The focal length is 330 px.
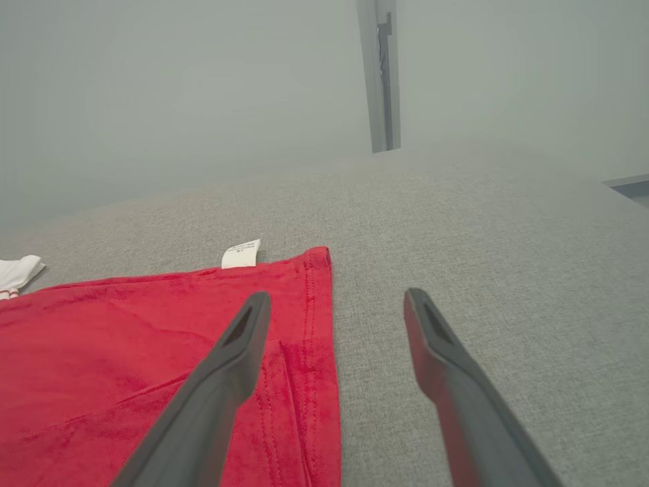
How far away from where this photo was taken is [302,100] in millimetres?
703

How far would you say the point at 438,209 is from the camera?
0.297 meters

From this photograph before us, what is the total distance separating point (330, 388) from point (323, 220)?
0.167 meters

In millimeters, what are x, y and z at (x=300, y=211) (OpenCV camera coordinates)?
(-24, -30, 326)

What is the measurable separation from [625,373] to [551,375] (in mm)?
36

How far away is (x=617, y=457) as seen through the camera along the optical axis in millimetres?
127

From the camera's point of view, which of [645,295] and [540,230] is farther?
[540,230]

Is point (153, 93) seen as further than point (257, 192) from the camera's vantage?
Yes

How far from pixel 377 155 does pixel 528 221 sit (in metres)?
0.223

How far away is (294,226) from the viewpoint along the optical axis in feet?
0.986

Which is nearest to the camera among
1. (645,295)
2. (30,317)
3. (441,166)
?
(645,295)

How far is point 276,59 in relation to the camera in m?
0.663

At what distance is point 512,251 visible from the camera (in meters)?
0.238

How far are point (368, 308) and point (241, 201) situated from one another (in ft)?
0.716

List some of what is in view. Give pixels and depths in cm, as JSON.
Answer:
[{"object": "garment", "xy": [103, 358], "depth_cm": 20.2}]

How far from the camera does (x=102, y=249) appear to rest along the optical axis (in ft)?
1.078

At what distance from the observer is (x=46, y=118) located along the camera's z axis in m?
0.689

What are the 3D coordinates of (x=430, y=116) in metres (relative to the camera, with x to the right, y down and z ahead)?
(0.228, -0.272, 0.737)
